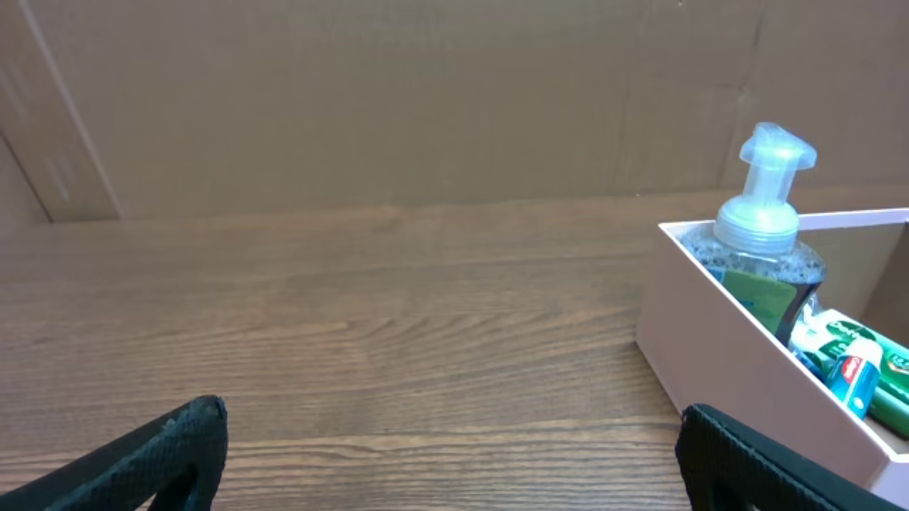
What is the lateral distance, with direction, from the gripper tips to the green packet?
=> 25.6 centimeters right
If I wanted my jaws lined up with the bottle at column 764, row 264, how far would I slide sideways?
=> 18.1 centimeters right
Along the gripper's forward direction, how far do the fingertips have left to the green packet?
=> around 19.1 centimeters
